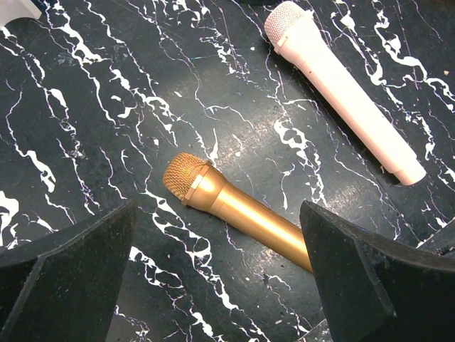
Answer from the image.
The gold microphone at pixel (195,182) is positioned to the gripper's left.
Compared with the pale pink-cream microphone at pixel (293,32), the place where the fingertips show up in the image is lower.
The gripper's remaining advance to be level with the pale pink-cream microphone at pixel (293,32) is 20.9 centimetres.
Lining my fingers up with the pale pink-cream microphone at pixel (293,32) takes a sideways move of 7.4 centimetres right.
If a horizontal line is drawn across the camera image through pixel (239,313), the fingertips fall above it.
